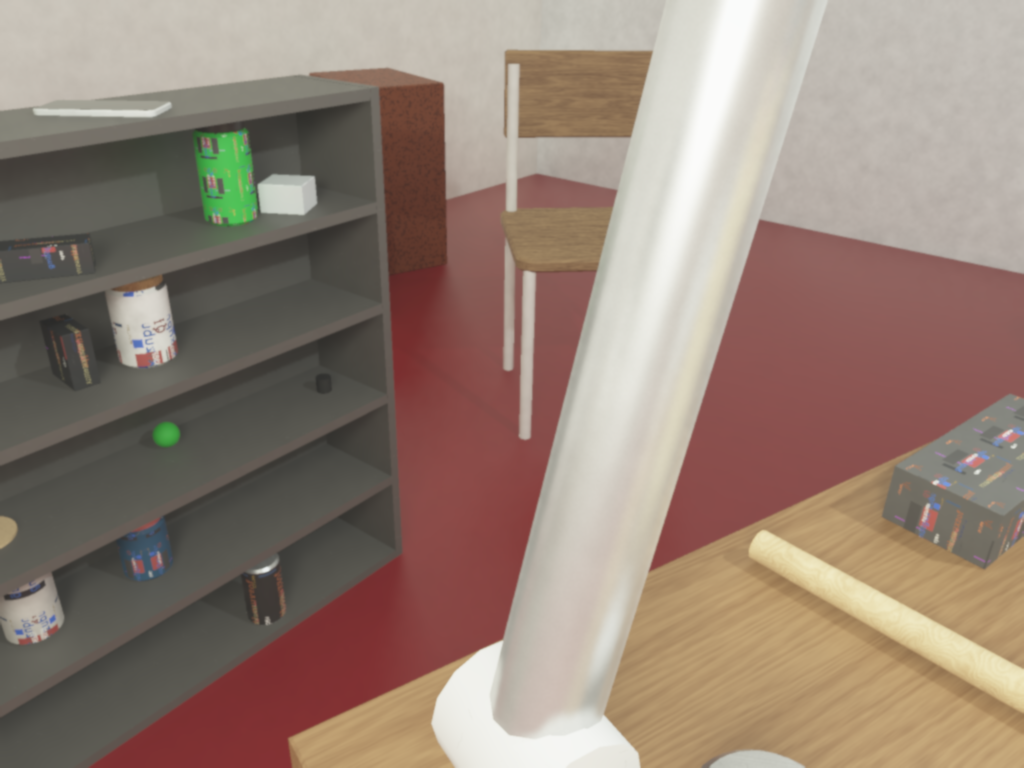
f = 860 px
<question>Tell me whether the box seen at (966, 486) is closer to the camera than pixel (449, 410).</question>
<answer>yes</answer>
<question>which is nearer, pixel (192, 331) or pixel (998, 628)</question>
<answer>pixel (998, 628)</answer>
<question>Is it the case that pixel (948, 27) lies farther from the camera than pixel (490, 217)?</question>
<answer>no</answer>
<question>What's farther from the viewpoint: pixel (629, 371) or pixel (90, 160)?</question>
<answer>pixel (90, 160)</answer>
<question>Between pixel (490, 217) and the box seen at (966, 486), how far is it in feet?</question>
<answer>10.6ft</answer>
